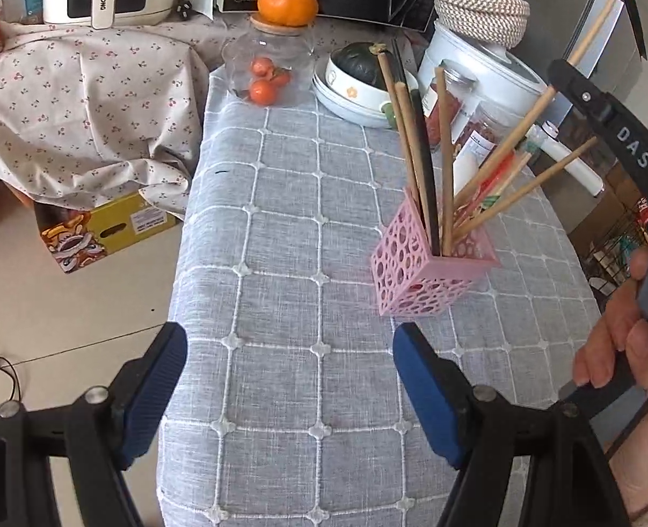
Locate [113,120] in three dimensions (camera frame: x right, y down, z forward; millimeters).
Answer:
(-332, -226, 411)

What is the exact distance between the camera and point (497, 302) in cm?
35.4

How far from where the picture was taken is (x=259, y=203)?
1.093ft

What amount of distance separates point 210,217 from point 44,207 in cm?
41.2

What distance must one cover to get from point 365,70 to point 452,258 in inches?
12.90

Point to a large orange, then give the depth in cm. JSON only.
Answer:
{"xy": [289, 2], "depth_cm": 31.4}

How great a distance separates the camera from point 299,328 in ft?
0.90

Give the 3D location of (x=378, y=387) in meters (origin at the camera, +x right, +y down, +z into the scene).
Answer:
(0.047, 0.105, 0.263)

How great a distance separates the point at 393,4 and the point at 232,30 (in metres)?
0.32

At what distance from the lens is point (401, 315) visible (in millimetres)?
308

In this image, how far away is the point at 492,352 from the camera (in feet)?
1.02

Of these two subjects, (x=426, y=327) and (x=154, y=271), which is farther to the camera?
(x=154, y=271)

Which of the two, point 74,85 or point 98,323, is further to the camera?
point 98,323

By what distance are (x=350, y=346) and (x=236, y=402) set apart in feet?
0.35

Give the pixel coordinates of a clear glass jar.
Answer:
(269,66)

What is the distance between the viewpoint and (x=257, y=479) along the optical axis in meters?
0.20

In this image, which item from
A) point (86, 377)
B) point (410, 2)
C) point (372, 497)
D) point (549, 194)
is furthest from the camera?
point (549, 194)

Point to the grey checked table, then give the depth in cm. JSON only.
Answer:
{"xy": [304, 254], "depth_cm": 31.7}

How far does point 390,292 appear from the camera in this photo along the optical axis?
0.29 meters

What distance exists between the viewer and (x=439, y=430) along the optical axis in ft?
0.25
